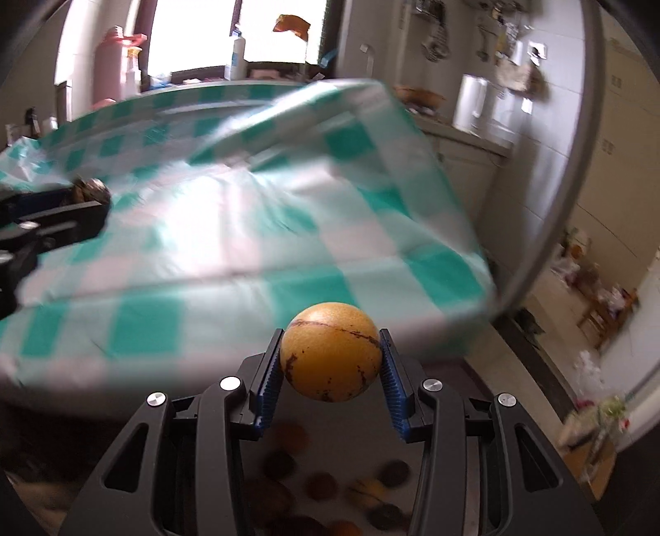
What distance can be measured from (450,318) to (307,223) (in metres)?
0.152

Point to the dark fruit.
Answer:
(89, 194)

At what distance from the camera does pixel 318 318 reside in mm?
97

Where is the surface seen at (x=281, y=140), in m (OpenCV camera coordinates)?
(-0.074, -0.192, 0.326)

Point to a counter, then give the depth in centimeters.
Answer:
(466, 136), 75.5 centimeters

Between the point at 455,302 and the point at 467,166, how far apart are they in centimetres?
92.1

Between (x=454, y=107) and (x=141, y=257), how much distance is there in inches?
52.09

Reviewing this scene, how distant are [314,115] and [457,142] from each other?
71.0 centimetres

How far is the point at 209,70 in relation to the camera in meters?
0.796

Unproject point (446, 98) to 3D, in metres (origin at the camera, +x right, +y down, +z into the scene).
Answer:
(0.555, -0.852, 0.927)

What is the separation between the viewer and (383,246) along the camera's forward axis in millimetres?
218

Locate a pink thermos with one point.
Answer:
(111, 62)

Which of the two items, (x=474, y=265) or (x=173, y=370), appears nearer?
(x=173, y=370)

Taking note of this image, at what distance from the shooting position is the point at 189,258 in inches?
6.95

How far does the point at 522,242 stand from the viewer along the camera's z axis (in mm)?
878

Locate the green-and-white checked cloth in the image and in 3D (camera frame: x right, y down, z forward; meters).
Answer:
[186,256], at (-0.117, -0.013, 0.179)

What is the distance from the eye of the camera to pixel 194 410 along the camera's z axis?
65 millimetres

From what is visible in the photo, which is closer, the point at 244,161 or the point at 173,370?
the point at 173,370

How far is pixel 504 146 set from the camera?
822 mm

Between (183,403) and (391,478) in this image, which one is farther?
(391,478)

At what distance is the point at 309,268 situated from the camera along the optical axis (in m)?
0.186
